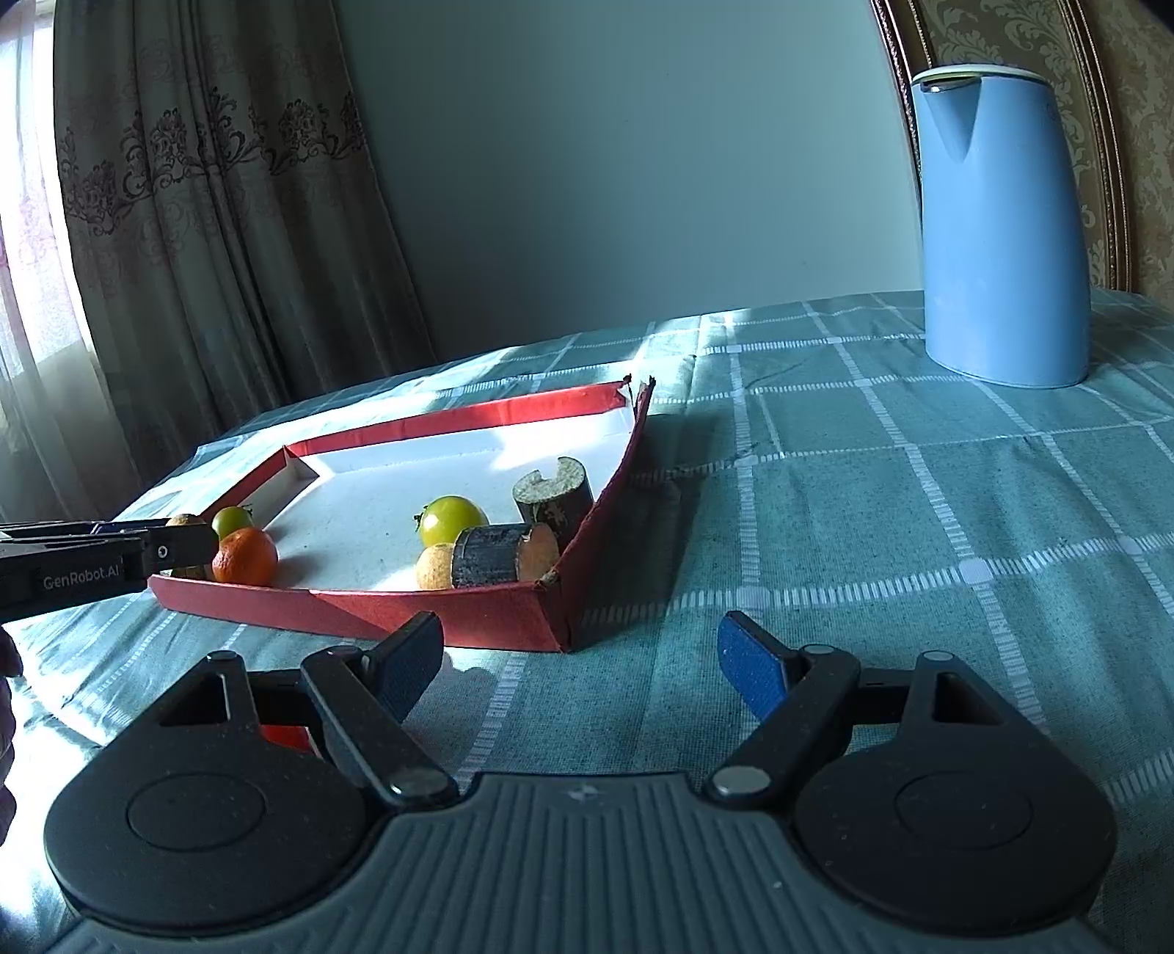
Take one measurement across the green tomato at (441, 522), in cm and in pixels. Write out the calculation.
Actual span ≈ 3.1 cm
Edge pixels: (419, 536), (474, 503)
Span in pixels = √((474 − 419)² + (536 − 503)²) = 64 px
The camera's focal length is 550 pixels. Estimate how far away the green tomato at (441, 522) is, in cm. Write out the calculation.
Depth = focal length × actual span ÷ span in pixels = 550 × 3.1 ÷ 64 = 26.6 cm
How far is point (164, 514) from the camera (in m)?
0.48
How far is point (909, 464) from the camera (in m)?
0.24
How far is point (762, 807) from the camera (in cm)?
5.3
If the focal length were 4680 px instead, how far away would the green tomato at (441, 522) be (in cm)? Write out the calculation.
Depth = focal length × actual span ÷ span in pixels = 4680 × 3.1 ÷ 64 = 226.7 cm
